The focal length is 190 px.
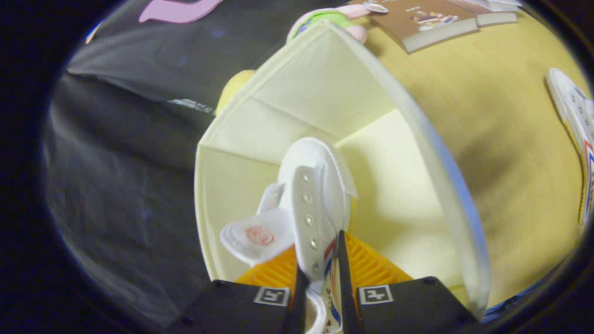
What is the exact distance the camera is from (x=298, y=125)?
0.677 ft

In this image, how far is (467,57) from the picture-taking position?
141mm

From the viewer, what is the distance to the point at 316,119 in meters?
0.20

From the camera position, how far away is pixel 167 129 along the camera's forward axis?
0.67m

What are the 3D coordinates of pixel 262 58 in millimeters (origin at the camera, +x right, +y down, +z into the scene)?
(-159, -500, 654)

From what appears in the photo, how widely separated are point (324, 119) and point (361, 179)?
95 mm

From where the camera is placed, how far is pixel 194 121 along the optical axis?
2.619ft

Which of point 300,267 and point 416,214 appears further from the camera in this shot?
point 416,214

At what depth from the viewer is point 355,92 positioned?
16.7 centimetres

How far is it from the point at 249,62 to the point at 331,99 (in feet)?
2.23

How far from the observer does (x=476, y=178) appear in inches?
5.43

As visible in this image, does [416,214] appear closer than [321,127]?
Yes

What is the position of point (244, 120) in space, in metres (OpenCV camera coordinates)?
(-0.055, -0.053, 0.187)

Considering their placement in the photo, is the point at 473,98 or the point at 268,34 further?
the point at 268,34

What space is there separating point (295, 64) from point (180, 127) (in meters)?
0.80

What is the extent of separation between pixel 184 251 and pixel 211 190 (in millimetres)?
508

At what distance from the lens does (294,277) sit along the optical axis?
8.3cm
